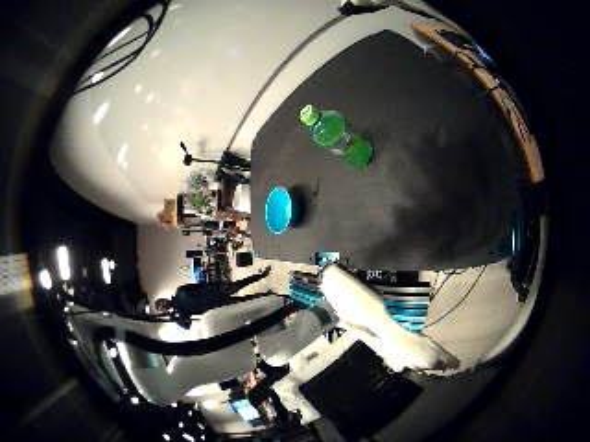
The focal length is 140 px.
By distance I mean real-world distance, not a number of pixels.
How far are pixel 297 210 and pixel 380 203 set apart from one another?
0.279m

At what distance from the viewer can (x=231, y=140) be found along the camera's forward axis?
100.5 cm

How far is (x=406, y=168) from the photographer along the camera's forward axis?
25.5cm

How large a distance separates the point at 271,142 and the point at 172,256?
5679 millimetres

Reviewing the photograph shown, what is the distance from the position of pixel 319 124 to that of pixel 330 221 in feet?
0.926

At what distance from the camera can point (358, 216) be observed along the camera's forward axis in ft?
1.154

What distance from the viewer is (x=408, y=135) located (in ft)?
0.791

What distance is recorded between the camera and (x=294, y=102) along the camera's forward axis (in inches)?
23.86

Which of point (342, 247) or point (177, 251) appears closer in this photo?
point (342, 247)

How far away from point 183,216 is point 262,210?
211.7 cm

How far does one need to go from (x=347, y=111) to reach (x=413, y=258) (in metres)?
0.470

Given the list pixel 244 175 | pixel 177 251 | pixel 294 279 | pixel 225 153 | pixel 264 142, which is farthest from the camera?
pixel 177 251

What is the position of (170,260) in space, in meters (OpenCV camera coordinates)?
(-4.503, 1.554, 3.844)

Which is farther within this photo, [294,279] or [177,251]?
[177,251]

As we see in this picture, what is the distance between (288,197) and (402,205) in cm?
40.2

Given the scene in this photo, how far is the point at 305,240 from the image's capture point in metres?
0.506

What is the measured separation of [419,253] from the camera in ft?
0.749

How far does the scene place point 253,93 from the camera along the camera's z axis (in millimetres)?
612

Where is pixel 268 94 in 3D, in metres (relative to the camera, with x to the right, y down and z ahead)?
(-0.156, -0.733, 0.645)

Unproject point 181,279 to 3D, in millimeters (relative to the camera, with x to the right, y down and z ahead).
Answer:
(-4177, 2266, 3971)

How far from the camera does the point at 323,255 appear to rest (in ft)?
1.484

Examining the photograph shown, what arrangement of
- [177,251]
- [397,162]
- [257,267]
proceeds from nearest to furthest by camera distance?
[397,162] < [257,267] < [177,251]

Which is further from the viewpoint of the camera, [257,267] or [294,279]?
[257,267]
